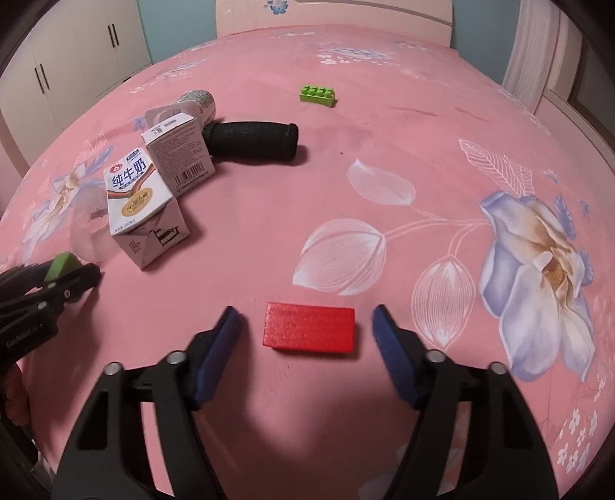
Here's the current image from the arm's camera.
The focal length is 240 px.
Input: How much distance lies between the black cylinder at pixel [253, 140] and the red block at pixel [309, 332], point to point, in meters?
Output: I'd say 0.156 metres.
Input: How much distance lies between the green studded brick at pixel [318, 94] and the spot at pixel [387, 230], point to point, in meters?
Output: I'd say 0.218 metres.
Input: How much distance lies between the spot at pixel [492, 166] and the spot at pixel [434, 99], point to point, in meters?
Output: I'd say 0.187 metres.
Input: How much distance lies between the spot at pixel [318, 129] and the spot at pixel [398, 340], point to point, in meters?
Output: I'd say 0.207 metres.
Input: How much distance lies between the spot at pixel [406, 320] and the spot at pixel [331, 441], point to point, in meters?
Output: I'd say 0.069 metres.
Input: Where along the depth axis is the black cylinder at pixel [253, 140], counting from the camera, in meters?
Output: About 0.176 metres from the camera.
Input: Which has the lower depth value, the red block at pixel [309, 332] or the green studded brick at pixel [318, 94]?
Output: The red block, I think.
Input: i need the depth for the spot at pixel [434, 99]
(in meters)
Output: It's about 0.277 metres away.
